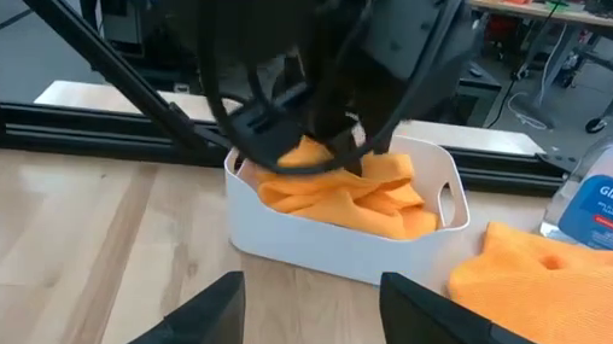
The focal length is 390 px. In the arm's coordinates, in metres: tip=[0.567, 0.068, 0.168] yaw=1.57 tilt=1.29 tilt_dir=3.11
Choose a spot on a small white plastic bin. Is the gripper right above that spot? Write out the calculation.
Small white plastic bin: pixel (320, 246)
Spot straight below the gripper: below the image
Offset right in the image ≈ 0.034 m
Offset up in the image ≈ 0.163 m
Image right, in the arm's axes = (cos(yaw), sin(yaw)) = (cos(1.57), sin(1.57)) = (0.001, 1.000)
Image up, in the arm's axes = (-sin(yaw), cos(yaw)) = (-1.000, 0.001)
Move = offset right × image right + offset up × image up = 0.034 × (0.001, 1.000) + 0.163 × (-1.000, 0.001) = (-0.163, 0.034) m
Goal = tip + move = (0.567, 0.068) + (-0.163, 0.034) = (0.404, 0.102) m
Length of the move = √((-0.163)² + 0.034²) = 0.167 m
Lined up (within 0.02 m)? 0.167 ≥ 0.02, so no
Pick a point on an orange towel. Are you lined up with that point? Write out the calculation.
Orange towel: pixel (371, 203)
Spot straight below the gripper: below the image
Offset right in the image ≈ 0.079 m
Offset up in the image ≈ 0.203 m
Image right, in the arm's axes = (cos(yaw), sin(yaw)) = (cos(1.57), sin(1.57)) = (0.001, 1.000)
Image up, in the arm's axes = (-sin(yaw), cos(yaw)) = (-1.000, 0.001)
Move = offset right × image right + offset up × image up = 0.079 × (0.001, 1.000) + 0.203 × (-1.000, 0.001) = (-0.203, 0.079) m
Goal = tip + move = (0.567, 0.068) + (-0.203, 0.079) = (0.364, 0.147) m
Length of the move = √((-0.203)² + 0.079²) = 0.218 m
Lined up (within 0.02 m)? 0.218 ≥ 0.02, so no
